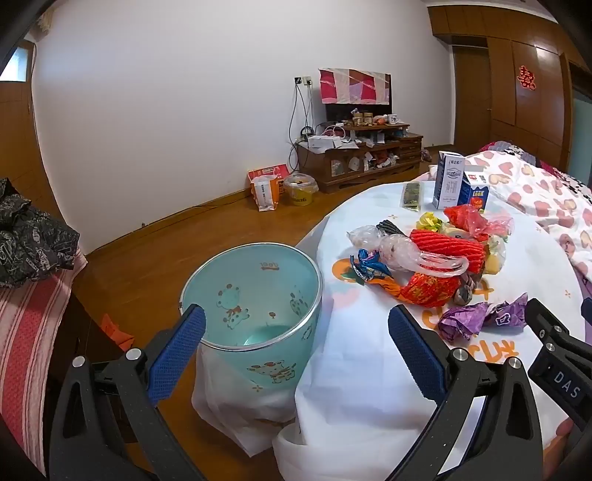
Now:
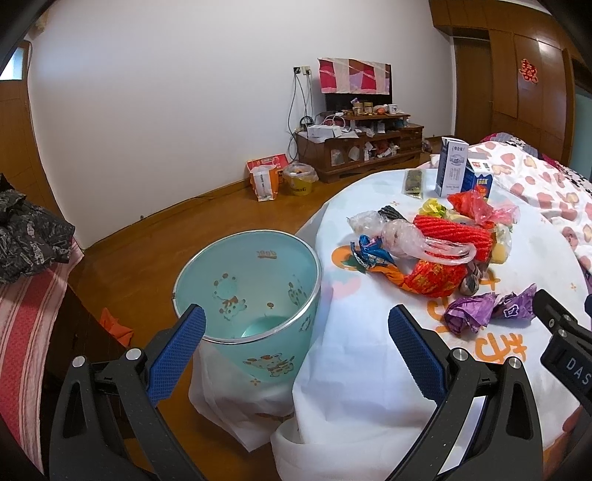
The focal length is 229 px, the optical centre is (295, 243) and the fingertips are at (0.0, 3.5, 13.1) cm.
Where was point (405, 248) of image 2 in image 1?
[401, 261]
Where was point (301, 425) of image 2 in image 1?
[303, 428]
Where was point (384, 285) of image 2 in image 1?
[381, 296]
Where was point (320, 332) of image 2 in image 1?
[321, 340]
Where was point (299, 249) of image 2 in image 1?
[300, 261]
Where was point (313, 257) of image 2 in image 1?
[314, 269]
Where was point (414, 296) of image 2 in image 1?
[409, 306]
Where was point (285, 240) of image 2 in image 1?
[287, 252]
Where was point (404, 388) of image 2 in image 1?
[401, 391]
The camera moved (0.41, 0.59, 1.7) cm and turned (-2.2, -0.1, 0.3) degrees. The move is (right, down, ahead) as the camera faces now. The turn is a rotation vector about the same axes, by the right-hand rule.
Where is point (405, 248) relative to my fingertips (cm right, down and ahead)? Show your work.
Match in image 1: (401, 261)
Lens distortion: small
With the camera's turn undone = (401, 261) rotated by (2.2, 0.1, -0.3) degrees = (401, 252)
Shift in x = 401 - 405 = -4 px, too small to triangulate
Depth by eye ~ 22.6 cm
Right of the camera ~ 11.7 cm
Down from the camera ~ 0.5 cm
From the fingertips = (right, down, depth) - fingertips = (11.7, 0.5, 22.6) - (0.0, 3.5, 13.1) = (11.7, -3.0, 9.5) cm
Between the fingers? no
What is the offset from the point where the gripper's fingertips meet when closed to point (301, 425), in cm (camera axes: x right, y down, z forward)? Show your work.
Match in image 1: (303, 428)
Lens distortion: too large to triangulate
Depth by eye ~ 19.3 cm
Right of the camera ~ 0.6 cm
Down from the camera ~ 19.9 cm
From the fingertips = (right, down, depth) - fingertips = (0.6, 19.9, 19.3) - (0.0, 3.5, 13.1) = (0.6, 16.4, 6.2) cm
Between the fingers? no
